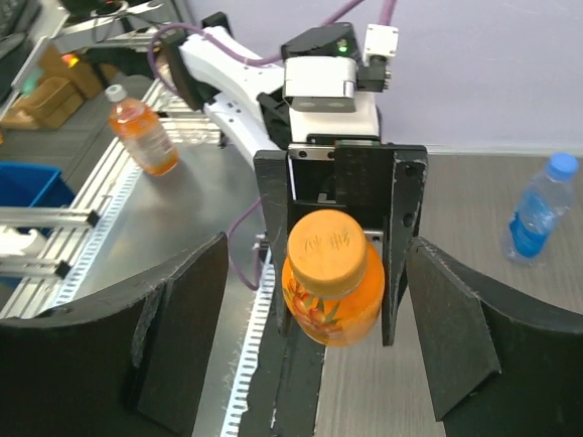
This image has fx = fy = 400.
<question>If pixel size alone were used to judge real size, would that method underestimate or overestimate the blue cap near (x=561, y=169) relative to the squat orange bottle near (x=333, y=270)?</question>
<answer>underestimate</answer>
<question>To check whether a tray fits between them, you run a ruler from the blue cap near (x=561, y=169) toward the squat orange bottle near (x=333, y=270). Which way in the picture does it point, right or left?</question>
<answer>left</answer>
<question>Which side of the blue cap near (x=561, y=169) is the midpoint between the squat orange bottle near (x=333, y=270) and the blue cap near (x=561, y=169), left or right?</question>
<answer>left</answer>
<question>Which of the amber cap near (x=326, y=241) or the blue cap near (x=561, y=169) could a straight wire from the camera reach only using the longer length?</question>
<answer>the blue cap</answer>
